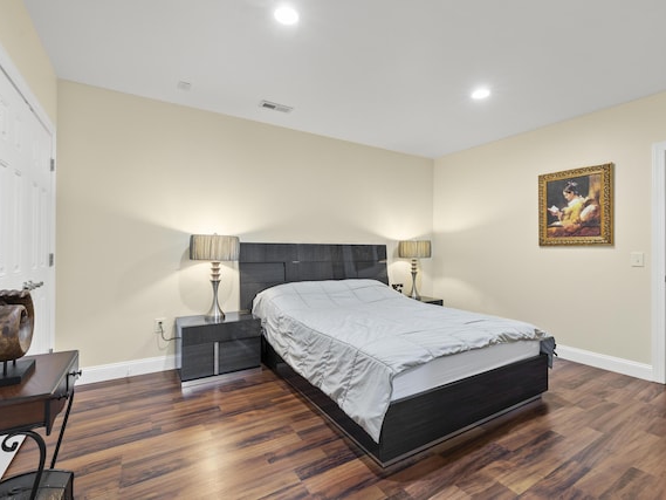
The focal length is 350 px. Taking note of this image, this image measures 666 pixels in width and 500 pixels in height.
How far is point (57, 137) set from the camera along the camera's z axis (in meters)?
2.98

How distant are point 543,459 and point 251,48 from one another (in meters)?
3.16

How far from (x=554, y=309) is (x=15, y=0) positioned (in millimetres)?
4912

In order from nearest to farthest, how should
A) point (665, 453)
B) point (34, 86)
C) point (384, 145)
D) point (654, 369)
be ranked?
point (665, 453) < point (34, 86) < point (654, 369) < point (384, 145)

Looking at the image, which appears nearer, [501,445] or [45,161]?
[501,445]

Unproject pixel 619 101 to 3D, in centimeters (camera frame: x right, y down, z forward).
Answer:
(266, -138, 312)

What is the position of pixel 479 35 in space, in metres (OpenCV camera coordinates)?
(0.96, -1.40, 2.24)

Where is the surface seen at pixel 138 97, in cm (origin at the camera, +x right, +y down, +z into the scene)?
(-177, -139, 328)

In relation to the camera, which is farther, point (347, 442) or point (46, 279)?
point (46, 279)

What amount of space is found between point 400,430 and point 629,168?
3232 millimetres

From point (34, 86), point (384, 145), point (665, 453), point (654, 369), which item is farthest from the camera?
point (384, 145)

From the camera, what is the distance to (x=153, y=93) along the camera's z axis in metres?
3.21

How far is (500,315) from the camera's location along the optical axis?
4.21m

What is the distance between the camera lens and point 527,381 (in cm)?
248

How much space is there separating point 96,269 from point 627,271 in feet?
15.7

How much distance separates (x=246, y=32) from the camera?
229 centimetres

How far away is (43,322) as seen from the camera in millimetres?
2672

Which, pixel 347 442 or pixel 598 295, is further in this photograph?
pixel 598 295

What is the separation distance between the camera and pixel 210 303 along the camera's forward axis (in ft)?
11.7

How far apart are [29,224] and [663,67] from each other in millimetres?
4605

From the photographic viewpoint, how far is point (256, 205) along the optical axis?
3.83 m

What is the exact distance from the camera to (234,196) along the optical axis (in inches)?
146

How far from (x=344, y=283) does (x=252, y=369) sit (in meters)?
1.31
